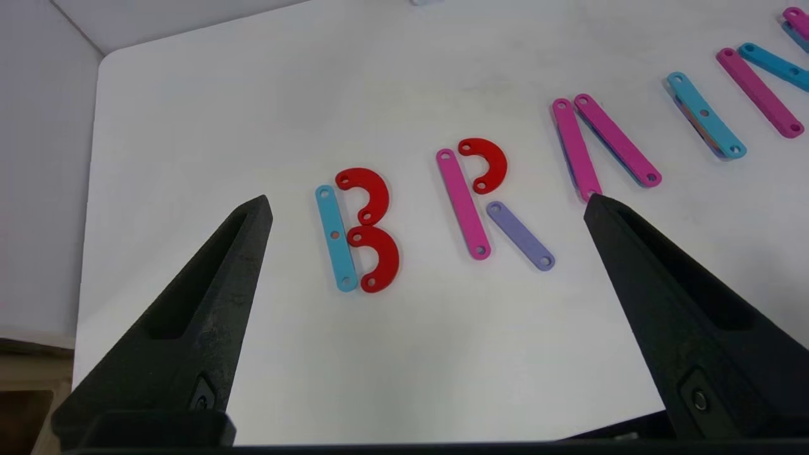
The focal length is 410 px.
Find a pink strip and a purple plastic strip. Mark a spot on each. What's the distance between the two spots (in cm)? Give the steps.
Pink strip: at (464, 207), depth: about 41.3 cm
Purple plastic strip: at (512, 226), depth: about 40.5 cm
Offset in the image plane: about 5.0 cm
Depth offset = 41.3 - 40.5 = 0.8 cm
Distance = sqrt(offset in the image plane^2 + depth offset^2) = sqrt(5.0^2 + 0.8^2) = 5.1 cm
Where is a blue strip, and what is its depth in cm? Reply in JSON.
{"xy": [324, 193], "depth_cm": 43.9}
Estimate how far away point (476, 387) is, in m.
0.353
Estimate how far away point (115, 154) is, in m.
0.501
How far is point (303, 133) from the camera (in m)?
0.485
